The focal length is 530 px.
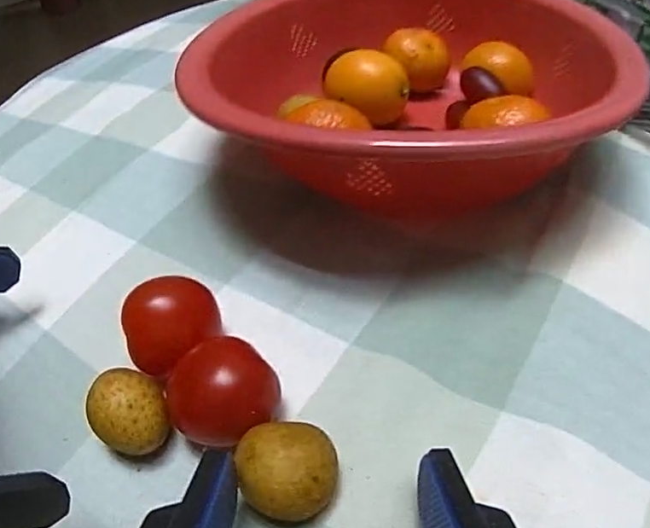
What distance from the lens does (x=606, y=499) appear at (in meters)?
0.116

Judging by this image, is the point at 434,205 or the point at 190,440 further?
the point at 434,205

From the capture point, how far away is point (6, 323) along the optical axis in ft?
0.629

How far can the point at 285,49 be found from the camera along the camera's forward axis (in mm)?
258

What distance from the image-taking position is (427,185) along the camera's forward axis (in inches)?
6.63

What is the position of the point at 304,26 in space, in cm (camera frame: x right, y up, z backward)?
(-1.1, 12.9, -26.2)

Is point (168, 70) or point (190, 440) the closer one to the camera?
point (190, 440)

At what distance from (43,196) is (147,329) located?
155mm

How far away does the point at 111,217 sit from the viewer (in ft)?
0.750

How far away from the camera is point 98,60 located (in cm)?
38.7

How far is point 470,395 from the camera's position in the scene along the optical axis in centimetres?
14.5

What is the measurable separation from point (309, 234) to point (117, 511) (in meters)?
0.121

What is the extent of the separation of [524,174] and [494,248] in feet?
0.097

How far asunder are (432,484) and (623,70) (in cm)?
16.7

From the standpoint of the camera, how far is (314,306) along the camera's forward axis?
6.95 inches

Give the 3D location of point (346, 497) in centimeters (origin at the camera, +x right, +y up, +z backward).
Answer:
(0.6, -6.2, -12.9)

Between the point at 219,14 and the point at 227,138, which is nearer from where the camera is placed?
the point at 227,138
